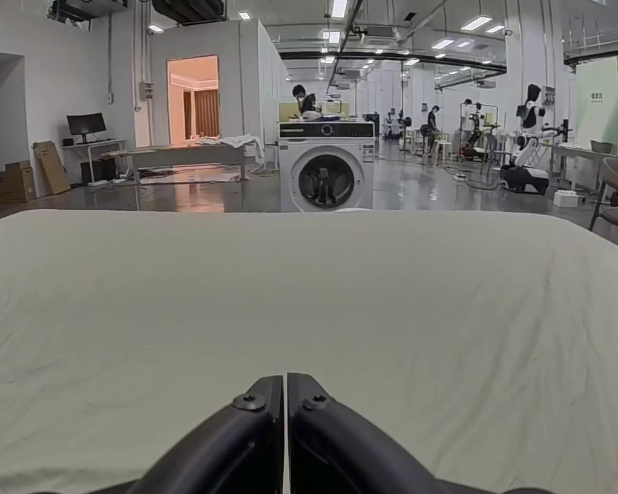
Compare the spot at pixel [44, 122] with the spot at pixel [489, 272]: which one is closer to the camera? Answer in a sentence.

Pretty sure it's the spot at pixel [489, 272].

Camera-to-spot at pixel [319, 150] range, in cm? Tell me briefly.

203 cm.

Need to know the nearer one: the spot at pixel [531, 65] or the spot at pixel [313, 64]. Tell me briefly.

the spot at pixel [531, 65]

